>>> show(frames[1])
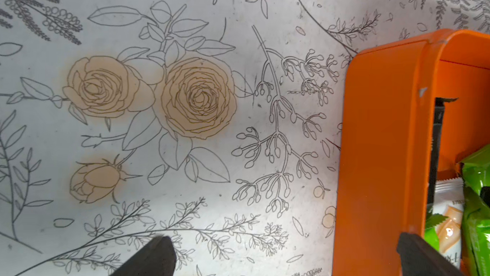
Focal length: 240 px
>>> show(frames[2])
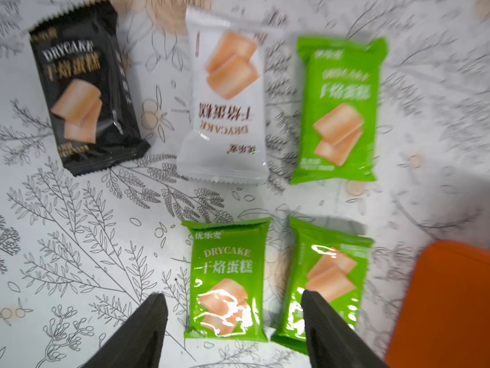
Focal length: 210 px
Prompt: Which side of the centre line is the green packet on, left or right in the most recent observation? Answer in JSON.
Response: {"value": "right"}

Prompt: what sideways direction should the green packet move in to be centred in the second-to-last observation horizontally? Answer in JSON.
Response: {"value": "left"}

